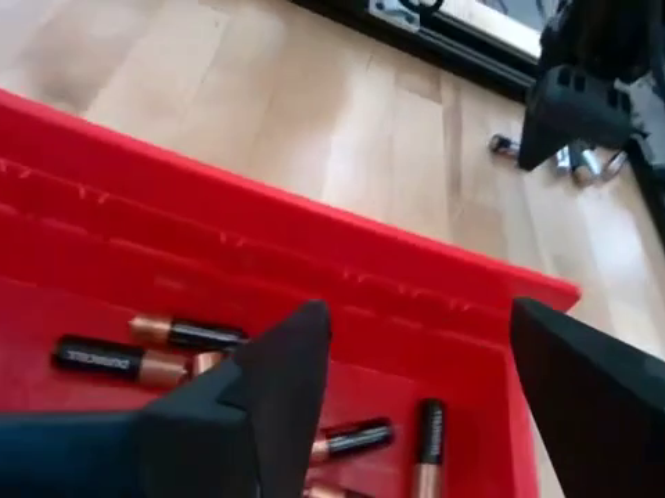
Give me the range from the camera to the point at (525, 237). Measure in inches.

13.4 inches

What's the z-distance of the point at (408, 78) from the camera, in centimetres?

40.3 centimetres

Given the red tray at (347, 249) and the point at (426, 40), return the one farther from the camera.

the point at (426, 40)

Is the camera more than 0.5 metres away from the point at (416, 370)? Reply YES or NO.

NO

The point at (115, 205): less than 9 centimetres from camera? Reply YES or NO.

NO

